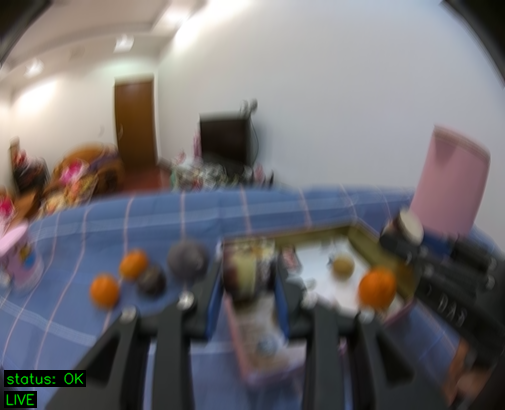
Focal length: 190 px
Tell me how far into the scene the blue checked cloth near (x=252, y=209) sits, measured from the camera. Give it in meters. 0.275 metres
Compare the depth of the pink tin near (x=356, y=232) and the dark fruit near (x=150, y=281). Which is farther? The pink tin
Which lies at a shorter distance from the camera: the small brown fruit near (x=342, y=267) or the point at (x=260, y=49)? The small brown fruit near (x=342, y=267)
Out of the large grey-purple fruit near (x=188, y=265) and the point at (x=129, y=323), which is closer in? The point at (x=129, y=323)
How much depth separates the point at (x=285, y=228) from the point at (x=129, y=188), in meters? 2.518 metres
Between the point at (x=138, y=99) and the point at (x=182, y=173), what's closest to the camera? The point at (x=182, y=173)
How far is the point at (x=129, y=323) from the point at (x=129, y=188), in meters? 3.366 metres
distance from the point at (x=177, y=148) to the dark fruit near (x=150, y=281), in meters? 3.194 metres
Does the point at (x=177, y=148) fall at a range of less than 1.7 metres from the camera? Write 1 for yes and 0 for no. 0
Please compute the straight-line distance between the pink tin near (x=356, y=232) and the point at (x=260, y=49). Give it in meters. 1.658 metres
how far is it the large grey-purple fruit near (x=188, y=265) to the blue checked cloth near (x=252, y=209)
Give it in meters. 0.127 metres
